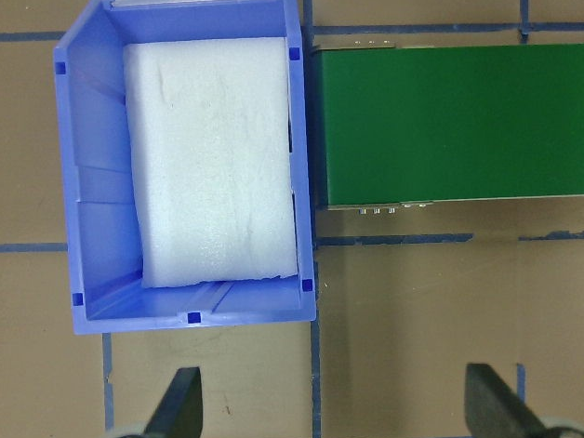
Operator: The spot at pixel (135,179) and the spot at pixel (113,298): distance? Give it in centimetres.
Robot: 12.9 cm.
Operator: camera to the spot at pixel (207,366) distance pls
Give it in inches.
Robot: 19.7 in.
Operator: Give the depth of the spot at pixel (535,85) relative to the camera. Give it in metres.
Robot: 0.420 m.
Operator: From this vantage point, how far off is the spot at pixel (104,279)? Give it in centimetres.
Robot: 39.3 cm.
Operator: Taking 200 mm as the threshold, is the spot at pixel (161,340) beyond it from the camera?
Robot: Yep.
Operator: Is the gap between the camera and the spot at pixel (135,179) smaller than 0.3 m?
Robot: Nope.
